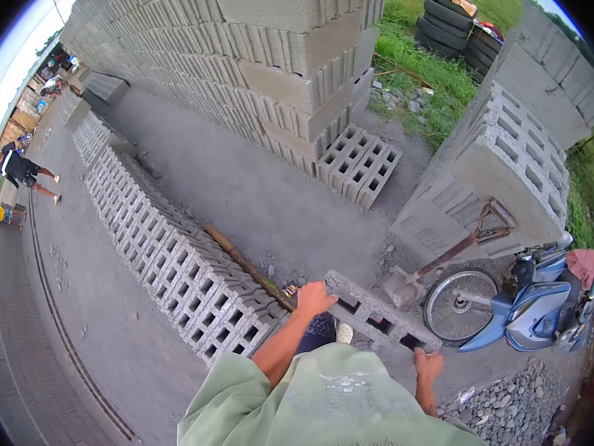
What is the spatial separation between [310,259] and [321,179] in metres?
0.517

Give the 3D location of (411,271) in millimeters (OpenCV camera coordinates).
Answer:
(699, 286, 1251)

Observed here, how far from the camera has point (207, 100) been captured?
4.587 ft

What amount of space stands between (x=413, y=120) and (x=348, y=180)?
0.891 m

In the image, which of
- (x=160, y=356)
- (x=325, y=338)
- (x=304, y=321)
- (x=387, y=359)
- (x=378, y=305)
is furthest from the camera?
(x=160, y=356)

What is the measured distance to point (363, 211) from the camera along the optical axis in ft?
4.596

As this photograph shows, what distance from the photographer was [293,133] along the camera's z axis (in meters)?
1.121

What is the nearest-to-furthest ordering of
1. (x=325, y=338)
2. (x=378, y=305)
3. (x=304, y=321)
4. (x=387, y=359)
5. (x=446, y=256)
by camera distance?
(x=304, y=321) → (x=378, y=305) → (x=325, y=338) → (x=446, y=256) → (x=387, y=359)

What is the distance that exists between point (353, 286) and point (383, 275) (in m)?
0.806

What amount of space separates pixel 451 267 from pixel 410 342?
956 mm

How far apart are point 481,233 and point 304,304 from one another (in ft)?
1.980

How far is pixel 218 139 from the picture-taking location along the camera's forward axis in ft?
5.772

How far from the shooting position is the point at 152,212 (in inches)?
44.23

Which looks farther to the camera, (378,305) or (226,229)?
(226,229)

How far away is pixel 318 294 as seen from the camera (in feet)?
1.801

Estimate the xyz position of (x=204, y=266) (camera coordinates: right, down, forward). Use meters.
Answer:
(-0.443, 0.202, 1.016)

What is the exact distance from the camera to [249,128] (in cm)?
146.7

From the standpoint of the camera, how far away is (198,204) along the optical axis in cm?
160.8

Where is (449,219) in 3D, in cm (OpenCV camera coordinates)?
(60.3, -2.3, 76.0)

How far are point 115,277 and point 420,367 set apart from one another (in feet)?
7.428

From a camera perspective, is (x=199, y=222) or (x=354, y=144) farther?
(x=199, y=222)

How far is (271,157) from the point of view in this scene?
63.61 inches

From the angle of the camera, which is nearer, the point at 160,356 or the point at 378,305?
the point at 378,305
